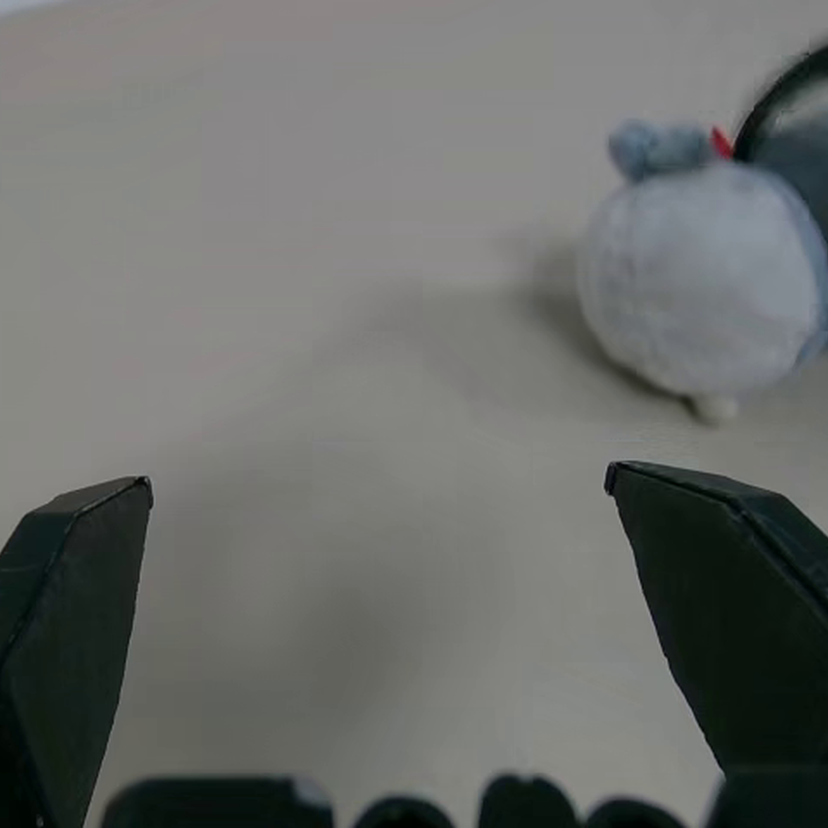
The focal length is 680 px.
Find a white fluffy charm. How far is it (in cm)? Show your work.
Location: (704, 285)
Opposite edges: (606, 202), (811, 354)
Size in the image = sqrt((811 - 606)^2 + (354 - 202)^2) = 255 px
Real size: about 7.0 cm
Distance from the camera = focal length * real size / size in the image = 680 * 7.0 / 255 = 18.7 cm
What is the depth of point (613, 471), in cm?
10.7
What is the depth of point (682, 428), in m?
0.207
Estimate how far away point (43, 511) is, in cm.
7.9
